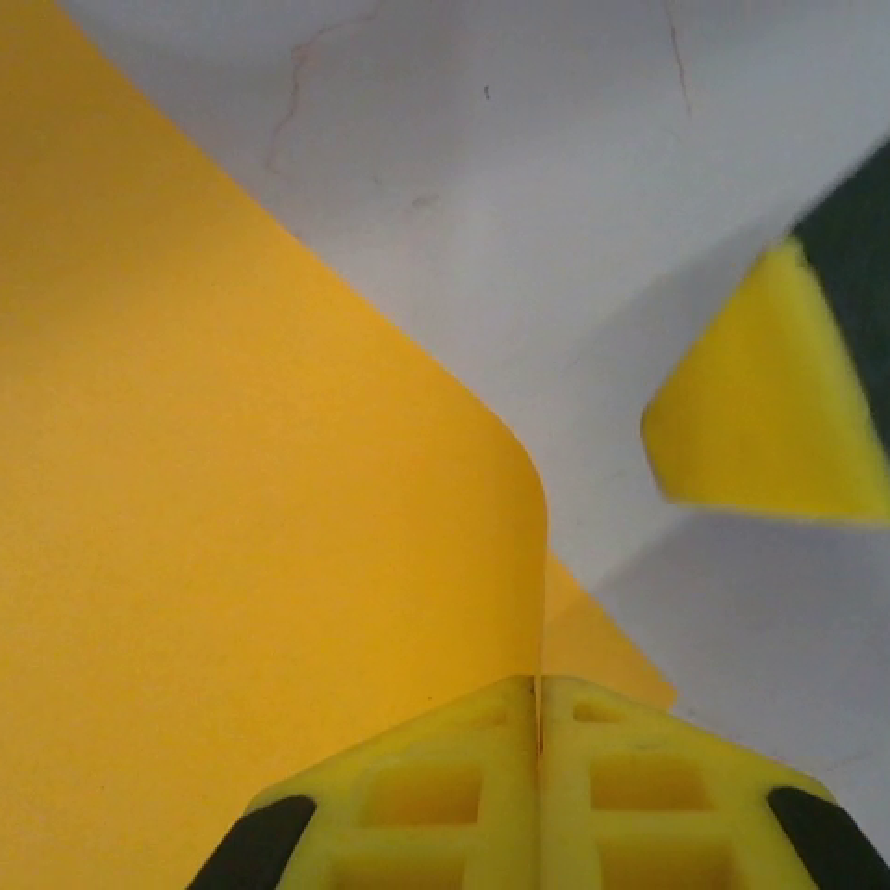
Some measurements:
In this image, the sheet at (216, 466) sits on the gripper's left.
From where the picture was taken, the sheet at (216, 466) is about 13 centimetres away.
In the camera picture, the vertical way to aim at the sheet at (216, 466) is up.
